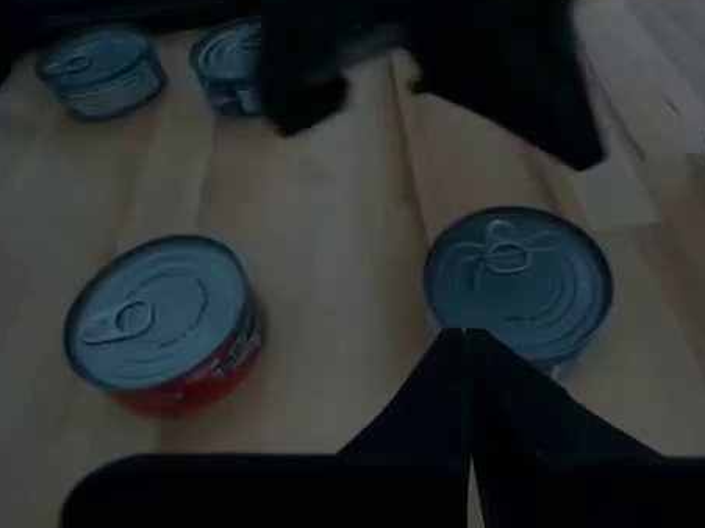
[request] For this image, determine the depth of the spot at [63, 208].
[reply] around 35.8 centimetres
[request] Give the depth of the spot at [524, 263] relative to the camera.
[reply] around 22.4 centimetres
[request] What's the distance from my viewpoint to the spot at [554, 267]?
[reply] around 22.0 centimetres
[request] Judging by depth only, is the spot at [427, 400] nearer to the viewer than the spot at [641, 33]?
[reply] yes
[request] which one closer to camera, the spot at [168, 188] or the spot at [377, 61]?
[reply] the spot at [168, 188]
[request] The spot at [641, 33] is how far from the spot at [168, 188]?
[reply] around 38.2 centimetres
